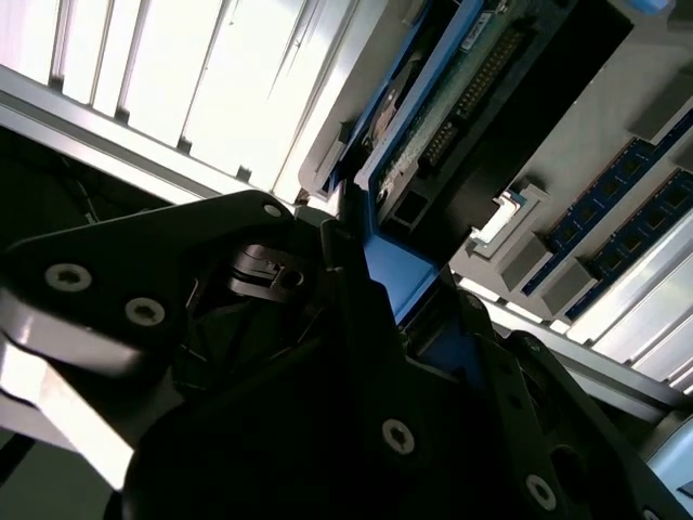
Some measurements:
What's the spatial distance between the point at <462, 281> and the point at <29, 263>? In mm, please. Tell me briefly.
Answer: Roughly 270 mm.
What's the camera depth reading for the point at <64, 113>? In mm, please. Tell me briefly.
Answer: About 257 mm.
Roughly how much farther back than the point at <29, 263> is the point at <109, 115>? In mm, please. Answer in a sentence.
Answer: My estimate is 192 mm.
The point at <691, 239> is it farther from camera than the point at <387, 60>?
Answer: yes
